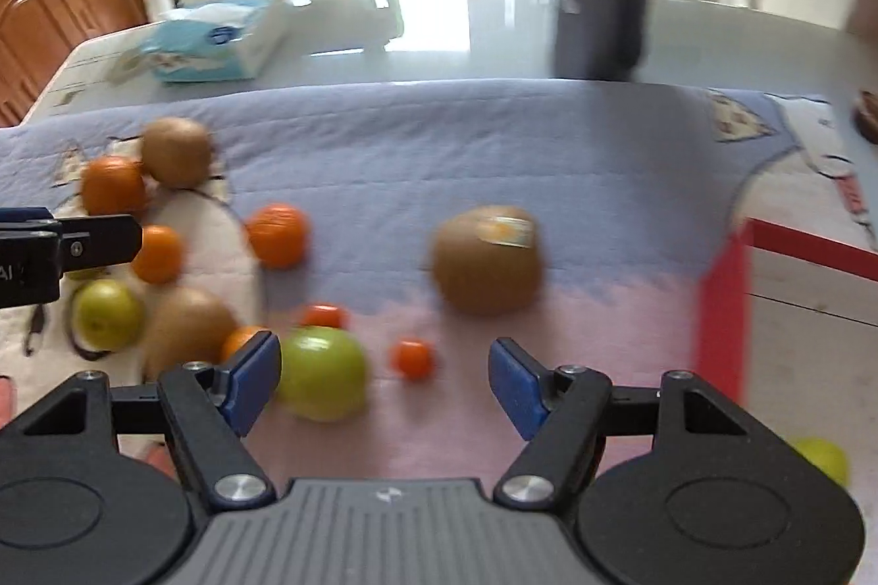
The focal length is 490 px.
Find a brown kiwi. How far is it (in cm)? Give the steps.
Pixel: (485, 260)
Opposite edges: (431, 270), (540, 253)
Apparent size = √((540 - 431)² + (270 - 253)²) = 110 px
Actual size ≈ 5.8 cm
Distance = focal length × actual size / apparent size = 490 × 5.8 / 110 = 25.8 cm
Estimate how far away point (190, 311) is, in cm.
25.2
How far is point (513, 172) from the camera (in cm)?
31.6
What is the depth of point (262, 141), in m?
0.371
